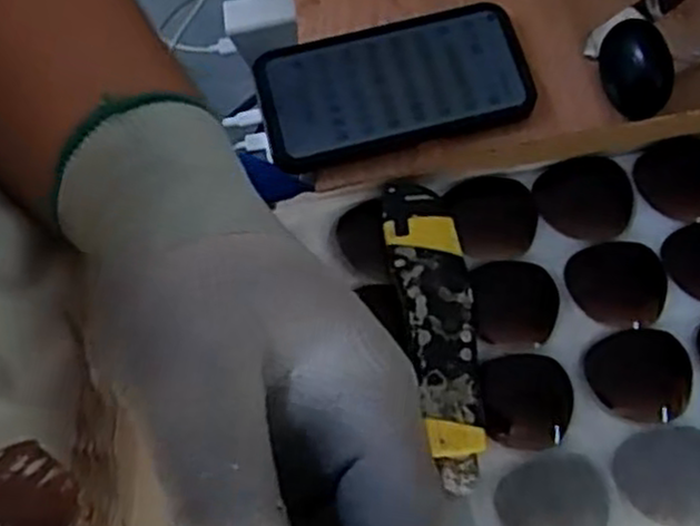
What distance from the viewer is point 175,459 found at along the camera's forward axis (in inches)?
7.13

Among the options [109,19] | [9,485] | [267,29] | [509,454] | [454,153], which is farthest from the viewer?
[267,29]

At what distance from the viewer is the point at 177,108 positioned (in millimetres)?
242

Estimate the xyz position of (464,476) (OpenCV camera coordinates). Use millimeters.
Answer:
(57, 105, 402)

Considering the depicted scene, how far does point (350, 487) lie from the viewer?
19.4cm

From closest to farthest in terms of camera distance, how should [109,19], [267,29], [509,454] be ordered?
[109,19] → [509,454] → [267,29]

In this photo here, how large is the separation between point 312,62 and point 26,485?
1.090 feet

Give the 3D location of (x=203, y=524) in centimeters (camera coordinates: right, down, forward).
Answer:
(-3.2, 5.7, 18.0)

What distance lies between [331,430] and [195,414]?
3.3 cm

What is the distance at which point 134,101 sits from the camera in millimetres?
237

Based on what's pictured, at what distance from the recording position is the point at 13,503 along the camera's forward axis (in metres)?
0.240

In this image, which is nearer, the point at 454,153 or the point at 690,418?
the point at 690,418

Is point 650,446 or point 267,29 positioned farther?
point 267,29

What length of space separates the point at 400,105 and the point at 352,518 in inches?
13.27

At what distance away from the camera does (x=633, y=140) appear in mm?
453

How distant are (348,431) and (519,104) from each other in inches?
13.57

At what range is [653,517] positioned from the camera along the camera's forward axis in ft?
1.327

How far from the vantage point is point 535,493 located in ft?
1.340

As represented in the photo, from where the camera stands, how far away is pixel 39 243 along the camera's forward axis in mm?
278

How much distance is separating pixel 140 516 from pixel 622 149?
0.326 metres

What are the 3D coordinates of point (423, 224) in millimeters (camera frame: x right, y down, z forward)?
(39, -21, 431)

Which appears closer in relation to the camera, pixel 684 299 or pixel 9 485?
pixel 9 485
